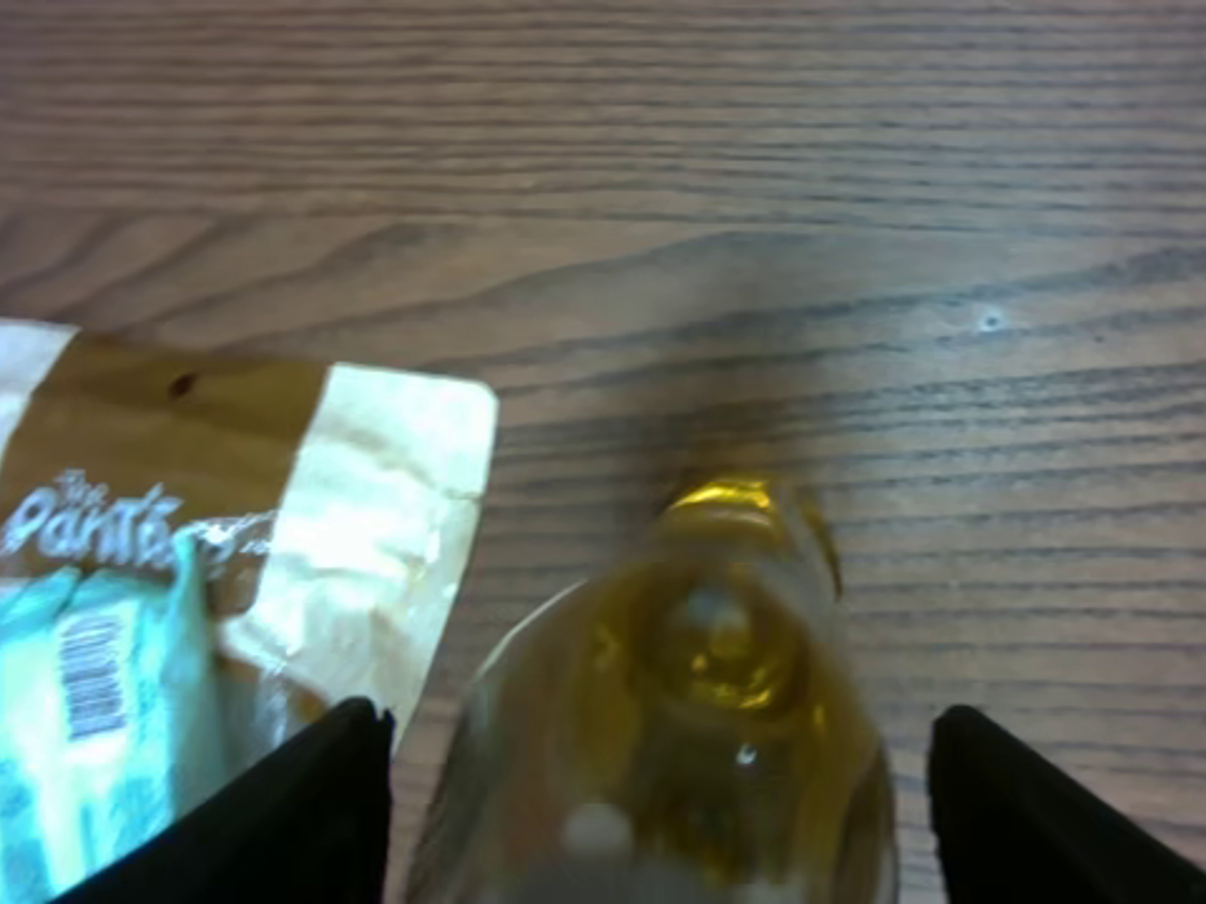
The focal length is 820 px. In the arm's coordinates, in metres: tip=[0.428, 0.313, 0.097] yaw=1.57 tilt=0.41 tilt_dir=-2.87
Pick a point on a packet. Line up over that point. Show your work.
Packet: at (81, 443)
Spot straight below the gripper: (731, 579)
Error right in the image ≈ -0.154 m
Error up in the image ≈ 0.032 m
Image right, in the arm's axes = (cos(yaw), sin(yaw)) = (cos(1.57), sin(1.57)) = (0.001, 1.000)
Image up, in the arm's axes = (-sin(yaw), cos(yaw)) = (-1.000, 0.001)
Move = error right × image right + error up × image up = -0.154 × (0.001, 1.000) + 0.032 × (-1.000, 0.001) = (-0.032, -0.154) m
Goal = tip + move = (0.428, 0.313) + (-0.032, -0.154) = (0.396, 0.159) m
Distance to move = √((-0.032)² + (-0.154)²) = 0.157 m
Lined up already (within 0.02 m)? 0.157 ≥ 0.02, so no
